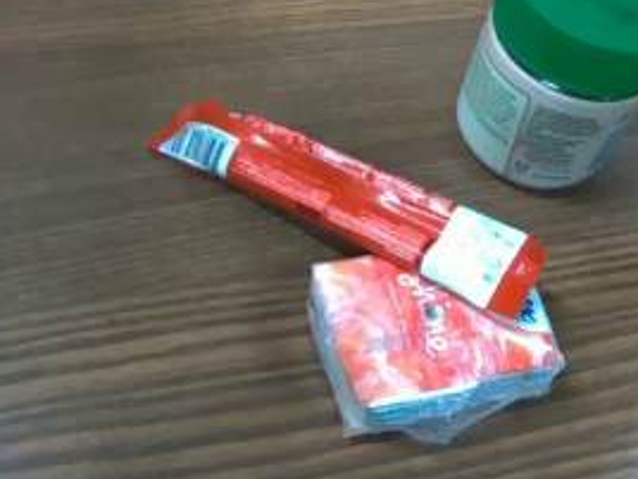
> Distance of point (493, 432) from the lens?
25.7 centimetres
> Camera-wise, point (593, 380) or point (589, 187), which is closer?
point (593, 380)
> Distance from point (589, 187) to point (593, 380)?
8.5 centimetres
